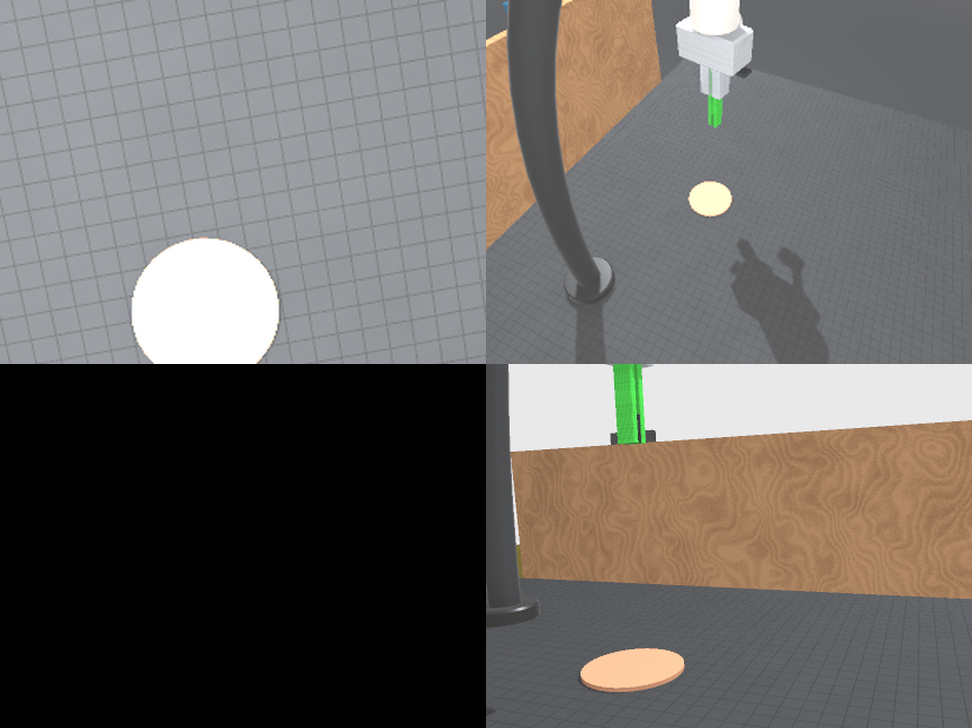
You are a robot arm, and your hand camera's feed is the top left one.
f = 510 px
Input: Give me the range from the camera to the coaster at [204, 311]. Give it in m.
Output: 0.341
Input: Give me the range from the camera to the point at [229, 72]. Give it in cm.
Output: 34.8
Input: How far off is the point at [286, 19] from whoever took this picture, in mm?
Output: 352
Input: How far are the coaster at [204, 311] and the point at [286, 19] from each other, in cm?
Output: 20.1
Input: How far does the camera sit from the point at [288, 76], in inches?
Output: 13.8
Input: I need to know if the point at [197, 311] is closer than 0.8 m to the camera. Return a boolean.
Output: true
